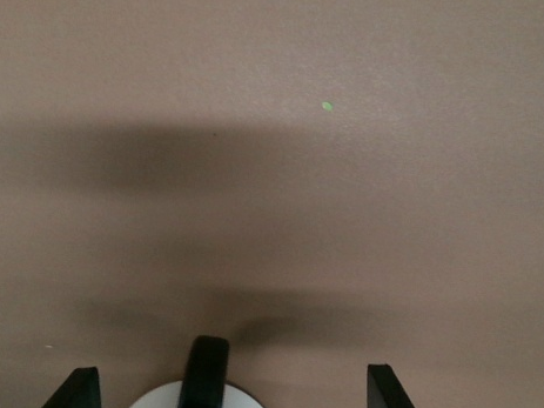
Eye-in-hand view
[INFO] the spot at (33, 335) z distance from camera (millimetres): 223
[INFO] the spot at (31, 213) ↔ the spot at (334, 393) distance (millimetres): 174
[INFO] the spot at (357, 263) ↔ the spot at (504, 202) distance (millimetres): 76
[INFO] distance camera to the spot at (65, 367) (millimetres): 226
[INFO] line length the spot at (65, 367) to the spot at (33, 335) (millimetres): 23
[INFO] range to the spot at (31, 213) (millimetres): 213
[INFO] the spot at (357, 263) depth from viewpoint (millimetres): 221
